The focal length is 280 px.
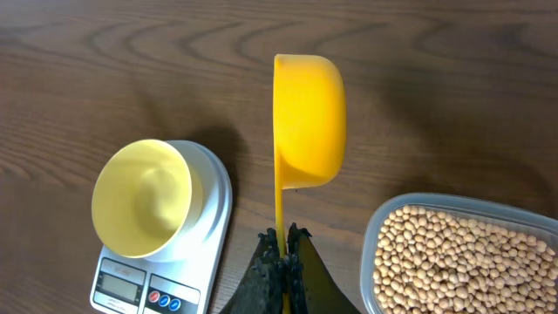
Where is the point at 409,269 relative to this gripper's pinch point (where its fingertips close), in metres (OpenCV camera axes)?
(0.108, 0.057, 0.132)

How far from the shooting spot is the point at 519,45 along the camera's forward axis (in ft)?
1.03

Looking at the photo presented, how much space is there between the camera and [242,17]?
420 mm

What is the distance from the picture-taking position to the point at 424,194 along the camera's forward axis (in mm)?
233

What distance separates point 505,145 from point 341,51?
0.696ft

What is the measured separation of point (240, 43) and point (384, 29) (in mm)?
197

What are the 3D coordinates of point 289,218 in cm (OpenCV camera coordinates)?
(1.6, 7.2, 32.6)

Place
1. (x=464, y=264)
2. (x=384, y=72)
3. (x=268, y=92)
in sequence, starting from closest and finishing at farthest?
(x=464, y=264) < (x=384, y=72) < (x=268, y=92)

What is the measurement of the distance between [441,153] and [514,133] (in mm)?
74

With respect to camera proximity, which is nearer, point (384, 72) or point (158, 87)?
point (384, 72)

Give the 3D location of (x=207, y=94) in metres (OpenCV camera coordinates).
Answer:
(-0.098, -0.086, 0.398)

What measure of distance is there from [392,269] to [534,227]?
11.2 cm

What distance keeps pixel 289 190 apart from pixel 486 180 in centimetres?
20.6

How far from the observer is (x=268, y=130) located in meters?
0.36

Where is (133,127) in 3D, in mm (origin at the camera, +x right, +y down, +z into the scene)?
(-210, -41, 414)

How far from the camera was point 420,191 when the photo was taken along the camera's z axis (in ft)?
0.98

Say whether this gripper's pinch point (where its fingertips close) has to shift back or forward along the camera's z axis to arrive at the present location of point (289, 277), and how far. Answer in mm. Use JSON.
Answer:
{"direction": "back", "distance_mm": 22}

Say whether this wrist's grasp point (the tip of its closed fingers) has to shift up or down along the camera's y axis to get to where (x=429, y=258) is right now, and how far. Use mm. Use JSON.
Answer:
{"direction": "down", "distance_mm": 49}

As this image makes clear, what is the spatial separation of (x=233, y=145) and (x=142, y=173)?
0.11 meters

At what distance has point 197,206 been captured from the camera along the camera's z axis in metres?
0.29

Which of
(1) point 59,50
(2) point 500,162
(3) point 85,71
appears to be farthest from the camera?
(1) point 59,50

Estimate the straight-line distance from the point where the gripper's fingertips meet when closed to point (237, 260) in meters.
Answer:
0.25

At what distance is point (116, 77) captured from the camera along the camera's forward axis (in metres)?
0.45

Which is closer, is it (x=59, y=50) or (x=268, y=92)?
(x=268, y=92)

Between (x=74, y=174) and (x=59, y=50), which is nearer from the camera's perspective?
(x=74, y=174)

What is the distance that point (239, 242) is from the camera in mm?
332

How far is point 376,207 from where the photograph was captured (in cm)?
30.7
